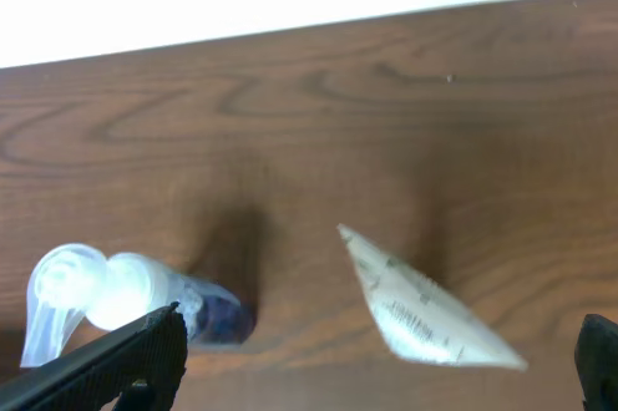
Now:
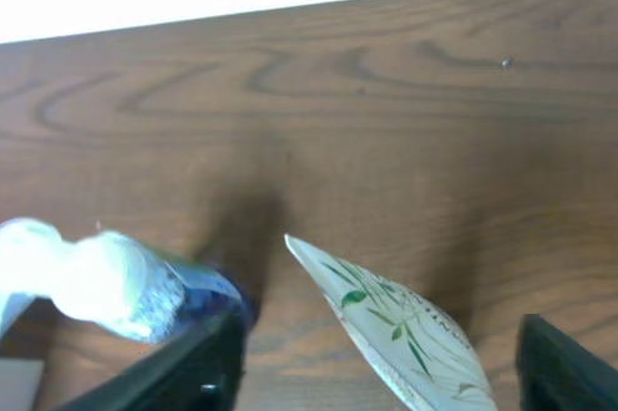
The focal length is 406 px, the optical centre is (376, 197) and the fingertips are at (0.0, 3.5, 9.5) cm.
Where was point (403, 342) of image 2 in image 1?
[432, 303]
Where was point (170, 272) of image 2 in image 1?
[186, 282]
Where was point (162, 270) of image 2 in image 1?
[180, 281]
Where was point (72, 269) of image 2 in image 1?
[112, 285]
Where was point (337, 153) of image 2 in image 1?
[310, 166]
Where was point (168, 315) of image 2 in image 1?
[191, 320]
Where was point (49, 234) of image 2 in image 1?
[95, 257]
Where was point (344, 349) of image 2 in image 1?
[340, 337]
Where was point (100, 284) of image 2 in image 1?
[132, 297]
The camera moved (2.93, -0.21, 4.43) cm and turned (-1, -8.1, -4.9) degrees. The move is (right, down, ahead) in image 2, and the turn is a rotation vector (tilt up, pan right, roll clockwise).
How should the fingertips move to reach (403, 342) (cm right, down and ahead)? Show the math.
Same point in image 1: (432, 303)
Lens distortion: small
With the camera's turn undone = (432, 303) rotated by (1, 8.1, 4.9) degrees = (482, 305)
Disparity in x = 482 - 403 = 79 px
Pixels from centre = 482 - 376 = 106 px
Depth = (focal length × move right - pixels from centre × move ahead) / disparity = (406 × 2.93 - 106 × 4.43) / 79 = (1189.58 - 469.58) / 79 = 720 / 79 = 9.1 cm
Right of the camera = (x - centre x) × depth / focal length = (403 - 376) × 9.1 / 406 = 0.6 cm
Down from the camera = (y - centre y) × depth / focal length = (342 - 197) × 9.1 / 406 = 3.2 cm
From the fingertips = (right, down, depth) - fingertips = (0.6, 3.2, 9.1) - (0.0, 3.5, 9.5) = (0.6, -0.3, -0.4) cm
Would the fingertips close on that exact spot? yes
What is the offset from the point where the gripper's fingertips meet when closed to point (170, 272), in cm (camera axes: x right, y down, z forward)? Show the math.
Same point in image 1: (186, 282)
Lens distortion: small
With the camera's turn undone = (186, 282) rotated by (1, 8.1, 4.9) degrees = (247, 257)
Disparity in x = 247 - 170 = 77 px
Pixels from centre = 247 - 376 = -129 px
Depth = (focal length × move right - pixels from centre × move ahead) / disparity = (406 × 2.93 - (-129) × 4.43) / 77 = (1189.58 - (-571.47)) / 77 = 1761.05 / 77 = 22.9 cm
Right of the camera = (x - centre x) × depth / focal length = (170 - 376) × 22.9 / 406 = -11.6 cm
Down from the camera = (y - centre y) × depth / focal length = (272 - 197) × 22.9 / 406 = 4.2 cm
From the fingertips = (right, down, depth) - fingertips = (-11.6, 4.2, 22.9) - (0.0, 3.5, 9.5) = (-11.6, 0.7, 13.4) cm
Would the fingertips close on that exact spot? no
